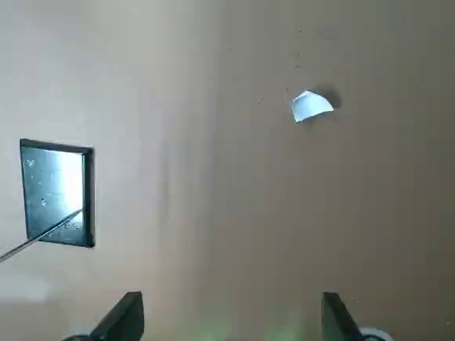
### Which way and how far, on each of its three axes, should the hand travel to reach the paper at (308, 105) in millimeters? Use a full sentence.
Seen from the gripper's frame, the fingertips reach the paper by moving 109 millimetres to the right, 158 millimetres up and 404 millimetres forward.

